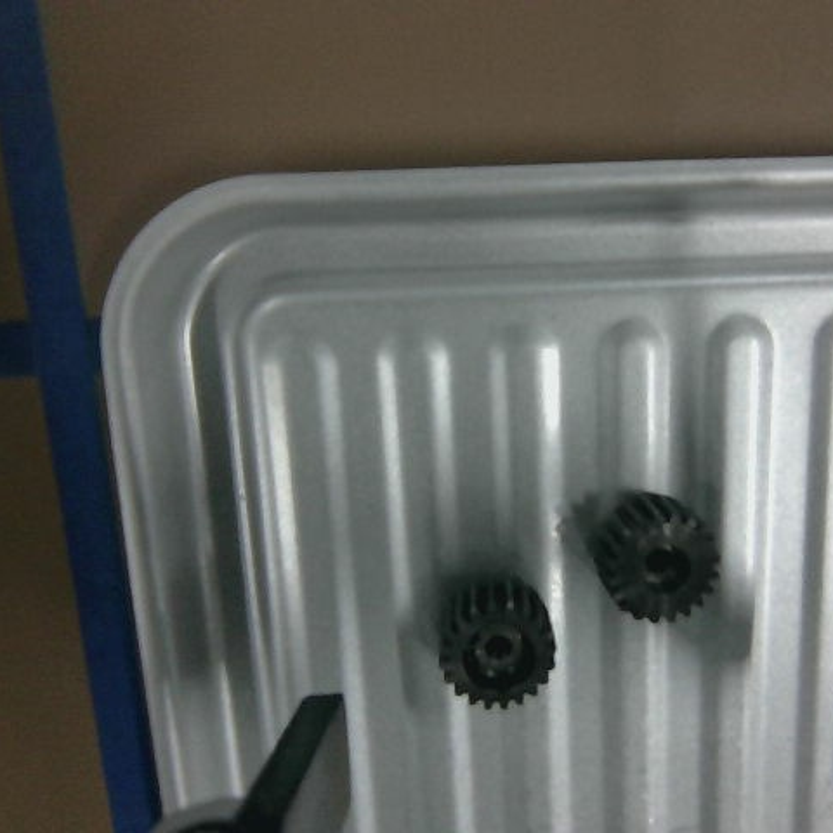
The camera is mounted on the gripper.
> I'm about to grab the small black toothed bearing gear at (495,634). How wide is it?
Roughly 2.1 cm.
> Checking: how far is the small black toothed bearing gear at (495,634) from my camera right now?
Roughly 15.5 cm.
